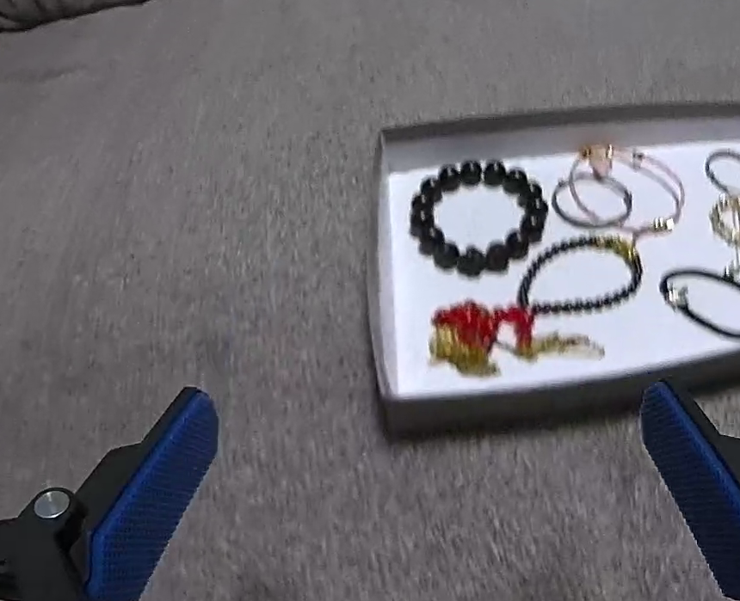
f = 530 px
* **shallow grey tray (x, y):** column 629, row 395
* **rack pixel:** Not in view
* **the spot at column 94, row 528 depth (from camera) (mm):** 71
